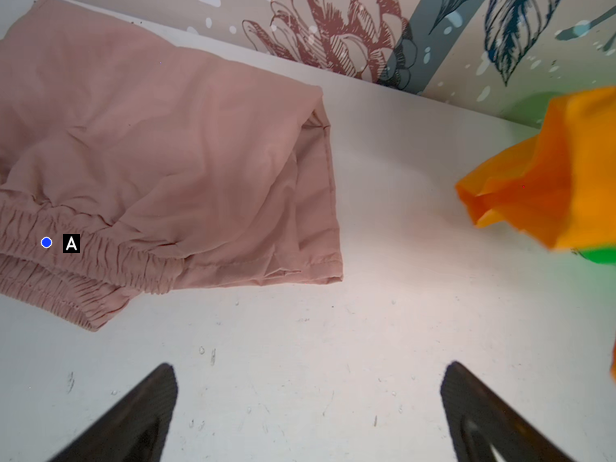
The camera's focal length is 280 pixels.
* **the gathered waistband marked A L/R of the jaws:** left
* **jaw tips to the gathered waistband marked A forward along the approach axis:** 11 cm
